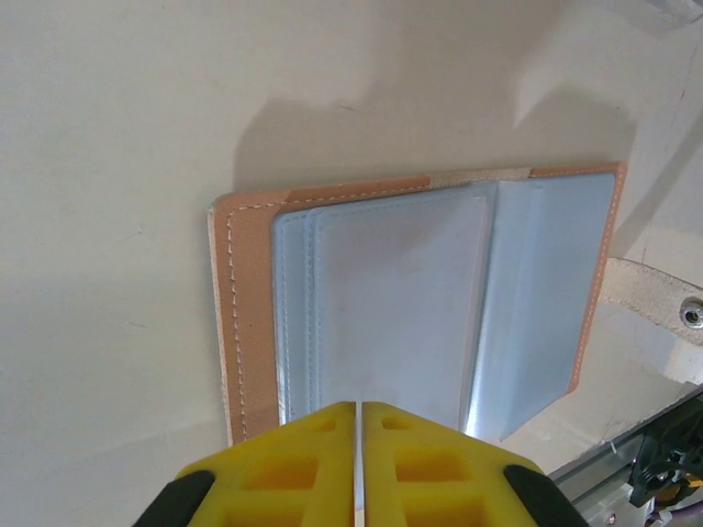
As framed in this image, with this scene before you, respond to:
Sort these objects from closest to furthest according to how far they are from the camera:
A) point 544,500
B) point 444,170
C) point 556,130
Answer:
1. point 544,500
2. point 444,170
3. point 556,130

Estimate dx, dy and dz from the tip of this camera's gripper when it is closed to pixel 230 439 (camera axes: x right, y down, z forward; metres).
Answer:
(-0.032, 0.009, 0.013)

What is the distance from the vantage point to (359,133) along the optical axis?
104 millimetres

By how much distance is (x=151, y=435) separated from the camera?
0.10m

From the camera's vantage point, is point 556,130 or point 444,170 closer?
point 444,170

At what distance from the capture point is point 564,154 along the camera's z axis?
0.15 meters

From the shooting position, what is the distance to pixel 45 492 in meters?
0.09

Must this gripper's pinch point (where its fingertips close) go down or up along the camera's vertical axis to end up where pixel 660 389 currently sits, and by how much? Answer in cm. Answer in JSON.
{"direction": "down", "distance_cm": 5.0}

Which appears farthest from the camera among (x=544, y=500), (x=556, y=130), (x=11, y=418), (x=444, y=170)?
(x=556, y=130)

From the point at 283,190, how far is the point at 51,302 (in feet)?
0.16

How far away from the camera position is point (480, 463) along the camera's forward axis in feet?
0.21

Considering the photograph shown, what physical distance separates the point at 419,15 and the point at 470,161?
0.139 feet

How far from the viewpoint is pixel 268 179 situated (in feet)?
0.31

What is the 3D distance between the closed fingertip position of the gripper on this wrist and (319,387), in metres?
0.02

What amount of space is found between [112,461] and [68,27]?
8.6 cm

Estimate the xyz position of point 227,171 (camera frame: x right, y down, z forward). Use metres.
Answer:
(-0.026, -0.019, 0.090)

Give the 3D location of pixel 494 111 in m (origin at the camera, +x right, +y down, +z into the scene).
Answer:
(0.042, -0.045, 0.127)

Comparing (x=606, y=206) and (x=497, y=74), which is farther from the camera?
(x=606, y=206)

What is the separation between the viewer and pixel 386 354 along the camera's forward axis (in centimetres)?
11.6

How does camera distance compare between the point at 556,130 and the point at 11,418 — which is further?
the point at 556,130

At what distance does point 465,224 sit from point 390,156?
2.8 cm

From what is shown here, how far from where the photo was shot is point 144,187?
0.08m

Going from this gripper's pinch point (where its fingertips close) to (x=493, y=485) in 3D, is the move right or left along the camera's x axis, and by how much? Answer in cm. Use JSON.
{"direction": "right", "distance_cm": 1.8}

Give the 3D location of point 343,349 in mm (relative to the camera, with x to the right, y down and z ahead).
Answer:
(-2, 22, 108)

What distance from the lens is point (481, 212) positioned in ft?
0.40

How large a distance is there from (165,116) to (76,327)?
1.73 inches
